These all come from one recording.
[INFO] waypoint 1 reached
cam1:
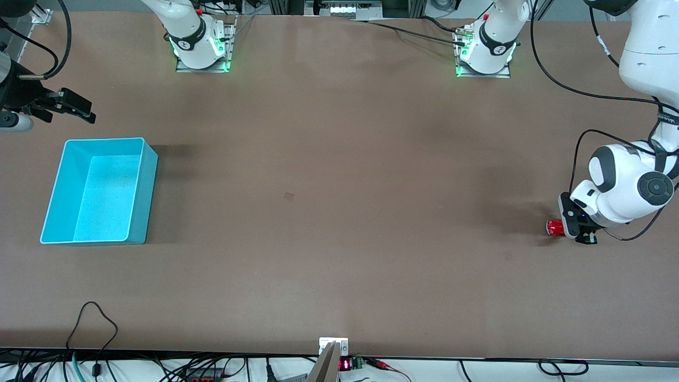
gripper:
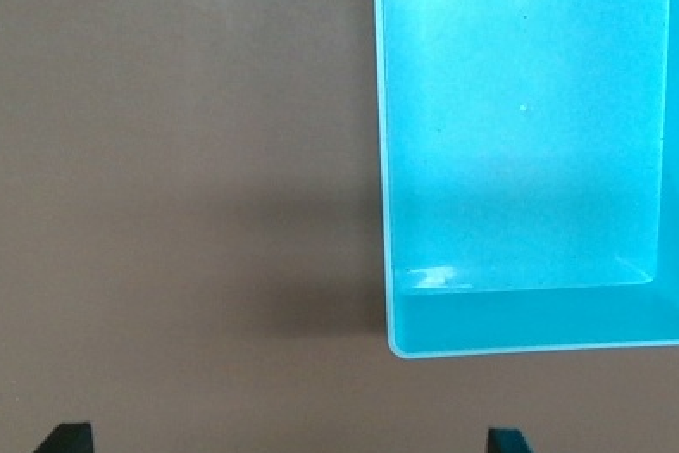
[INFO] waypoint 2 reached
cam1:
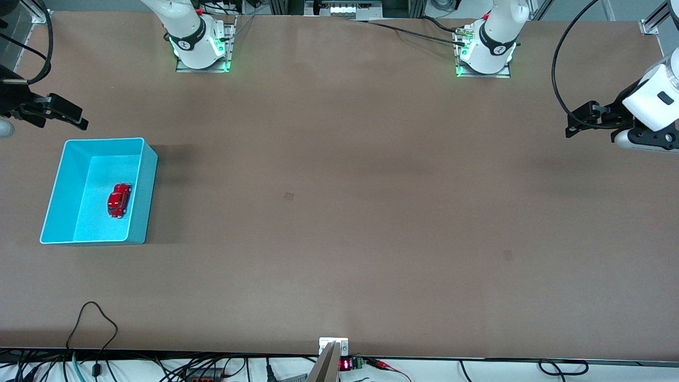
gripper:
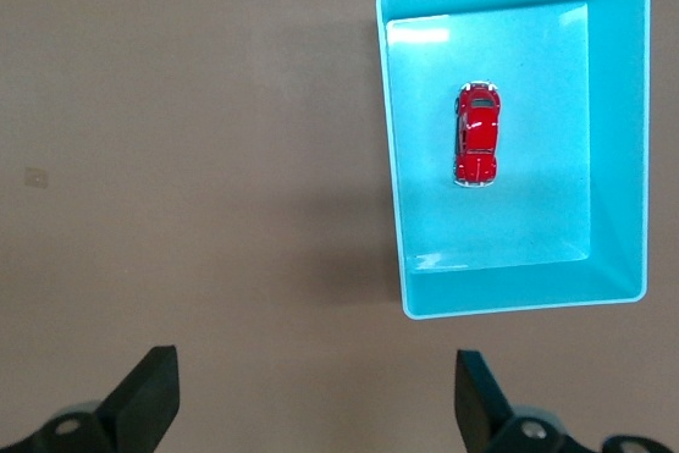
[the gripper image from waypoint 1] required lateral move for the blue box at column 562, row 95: Right
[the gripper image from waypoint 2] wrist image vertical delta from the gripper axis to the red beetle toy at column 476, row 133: 8.0 cm up
